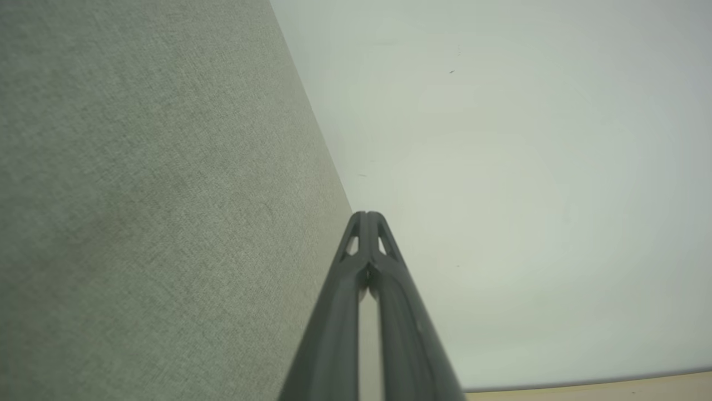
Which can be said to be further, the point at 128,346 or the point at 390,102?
the point at 390,102

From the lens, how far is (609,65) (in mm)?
425

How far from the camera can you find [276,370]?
0.214m

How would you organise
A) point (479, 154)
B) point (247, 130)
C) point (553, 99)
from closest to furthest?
point (247, 130) < point (553, 99) < point (479, 154)

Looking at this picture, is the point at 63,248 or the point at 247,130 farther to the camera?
the point at 247,130

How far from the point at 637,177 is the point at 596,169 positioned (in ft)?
0.281

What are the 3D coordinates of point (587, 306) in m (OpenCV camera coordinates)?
(0.668, 0.272, 0.751)

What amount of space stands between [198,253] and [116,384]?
0.242ft

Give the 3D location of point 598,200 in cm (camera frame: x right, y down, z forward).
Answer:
(52.6, -2.6, 56.6)

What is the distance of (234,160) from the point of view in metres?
0.208

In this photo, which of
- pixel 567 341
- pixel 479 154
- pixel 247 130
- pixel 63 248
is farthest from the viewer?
pixel 567 341

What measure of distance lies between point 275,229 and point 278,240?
0.43 inches

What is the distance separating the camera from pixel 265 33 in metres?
0.310

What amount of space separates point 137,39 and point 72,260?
0.419ft

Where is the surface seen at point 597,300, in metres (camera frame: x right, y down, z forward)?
(0.681, 0.250, 0.733)

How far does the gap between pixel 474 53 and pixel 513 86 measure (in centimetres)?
9.8

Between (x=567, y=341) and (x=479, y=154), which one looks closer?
(x=479, y=154)

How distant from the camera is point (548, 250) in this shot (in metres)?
0.660

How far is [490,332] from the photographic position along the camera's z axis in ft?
2.709

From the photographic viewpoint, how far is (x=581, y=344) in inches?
32.82

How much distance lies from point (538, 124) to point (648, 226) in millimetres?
373

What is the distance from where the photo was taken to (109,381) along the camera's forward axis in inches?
4.39

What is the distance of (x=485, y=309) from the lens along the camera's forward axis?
77.5cm
